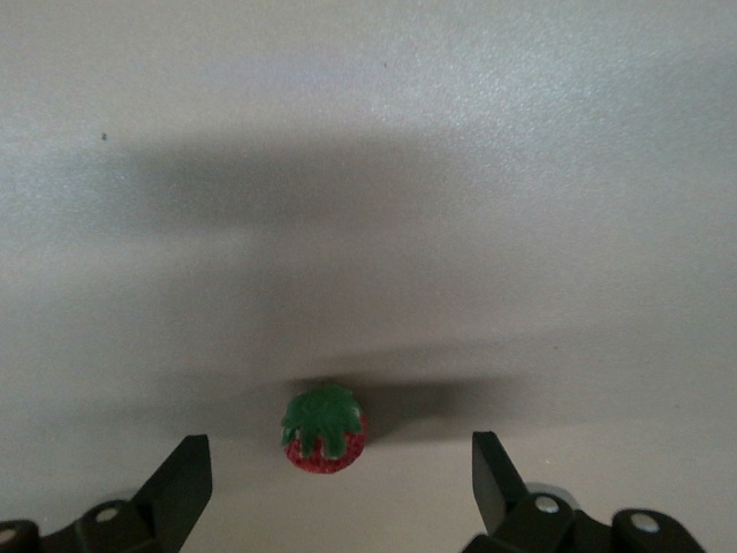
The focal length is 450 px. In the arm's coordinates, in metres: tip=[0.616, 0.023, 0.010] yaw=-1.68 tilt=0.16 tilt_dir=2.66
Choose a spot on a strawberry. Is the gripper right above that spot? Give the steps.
Strawberry: at (324, 434)
Going straight down, the gripper lands at: (342, 440)
Gap right in the picture: about -0.006 m
Gap up in the picture: about 0.005 m
Picture right, in the arm's axes = (cos(yaw), sin(yaw)) = (cos(-1.68), sin(-1.68)) = (-0.109, -0.994)
Picture up, in the arm's axes = (-sin(yaw), cos(yaw)) = (0.994, -0.109)
Move = gap right * picture right + gap up * picture up = -0.006 * (-0.109, -0.994) + 0.005 * (0.994, -0.109) = (0.006, 0.005) m
Target = tip + move = (0.616, 0.023) + (0.006, 0.005) = (0.622, 0.028) m
Distance to move = sqrt(0.006^2 + 0.005^2) = 0.008 m
Lined up (within 0.02 m)? 0.008 < 0.02, so yes
